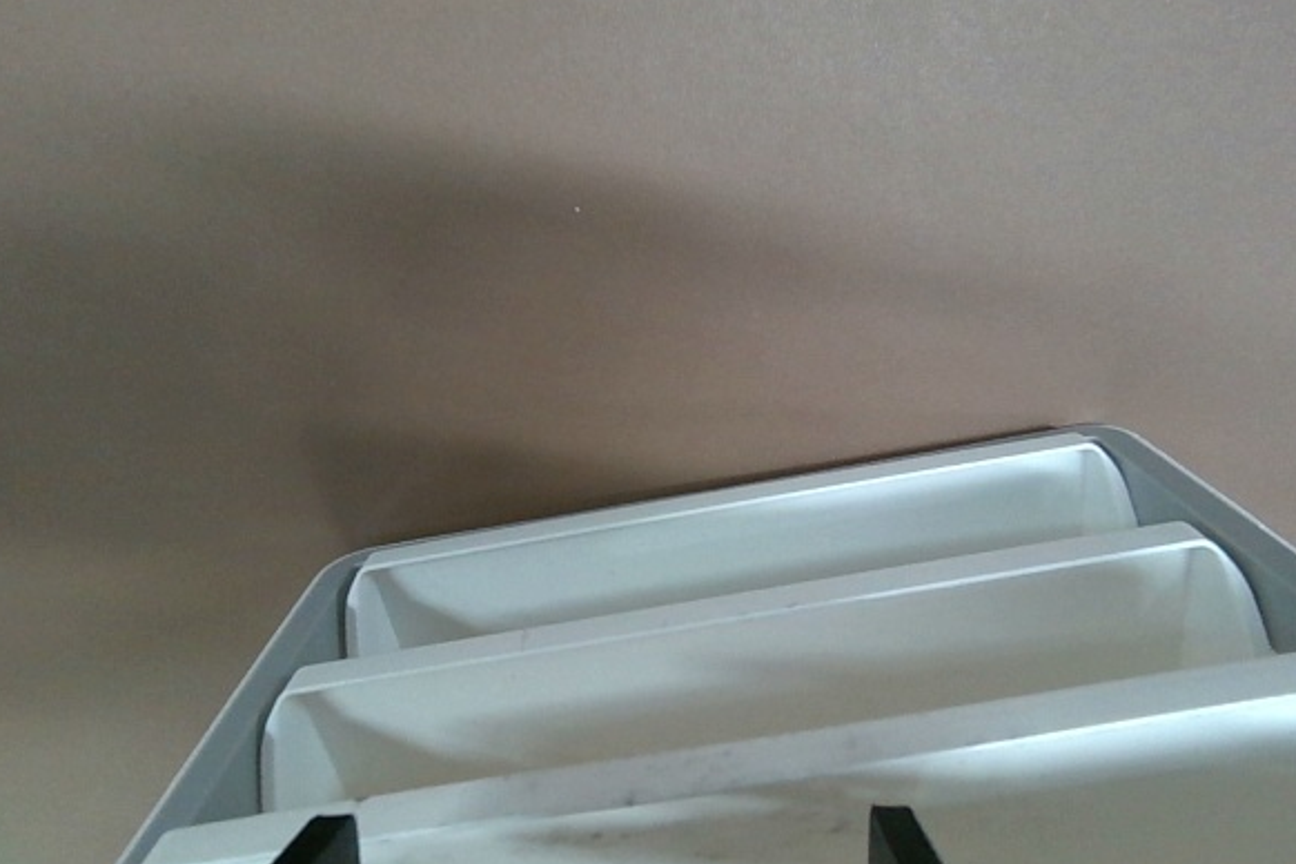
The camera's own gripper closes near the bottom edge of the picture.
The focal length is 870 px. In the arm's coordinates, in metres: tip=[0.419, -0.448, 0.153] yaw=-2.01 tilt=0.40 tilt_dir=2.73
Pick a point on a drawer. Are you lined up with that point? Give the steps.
Drawer: pixel (731, 847)
Going straight down, the gripper lands at: (619, 820)
Gap right in the image ≈ 0.021 m
Gap up in the image ≈ -0.008 m
Image right, in the arm's axes = (cos(yaw), sin(yaw)) = (cos(-2.01), sin(-2.01)) = (-0.425, -0.905)
Image up, in the arm's axes = (-sin(yaw), cos(yaw)) = (0.905, -0.425)
Move = gap right · image right + gap up · image up = 0.021 · (-0.425, -0.905) + (-0.008) · (0.905, -0.425) = (-0.016, -0.016) m
Goal = tip + move = (0.419, -0.448) + (-0.016, -0.016) = (0.403, -0.464) m
Length of the move = √((-0.016)² + (-0.016)²) = 0.023 m
Lined up (within 0.02 m)? 0.023 ≥ 0.02, so no
